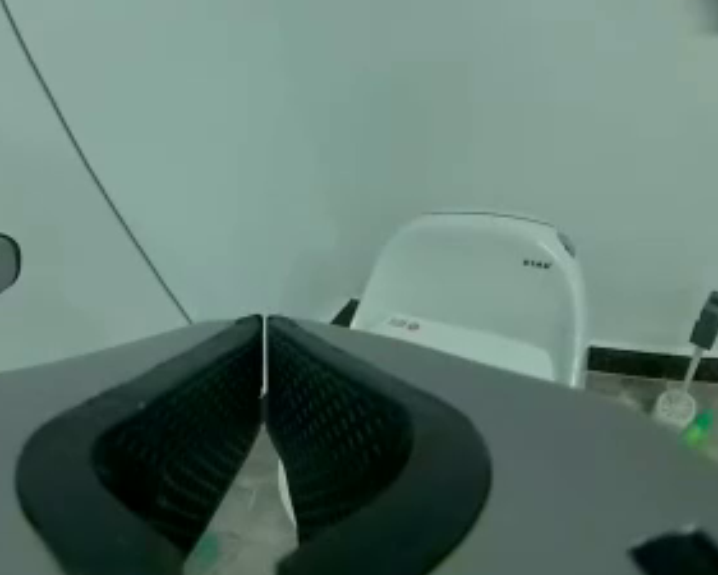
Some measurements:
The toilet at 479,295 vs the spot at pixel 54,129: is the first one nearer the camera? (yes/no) no
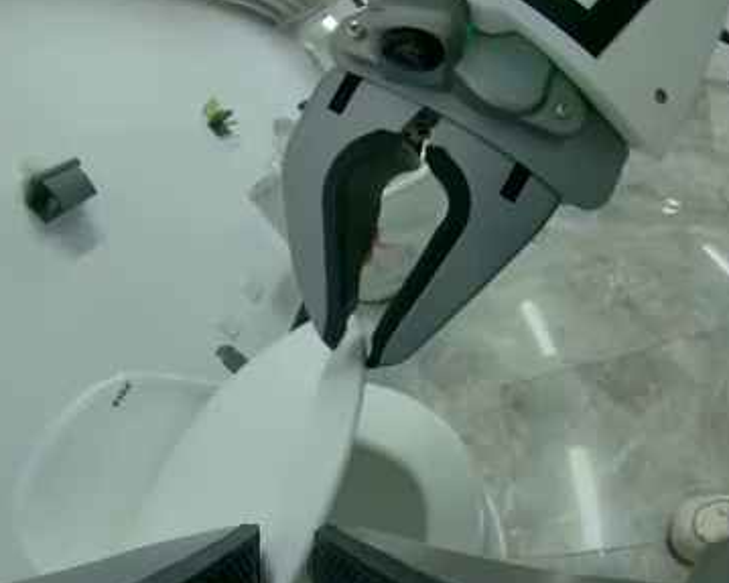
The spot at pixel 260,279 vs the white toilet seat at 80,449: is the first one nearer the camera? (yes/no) no
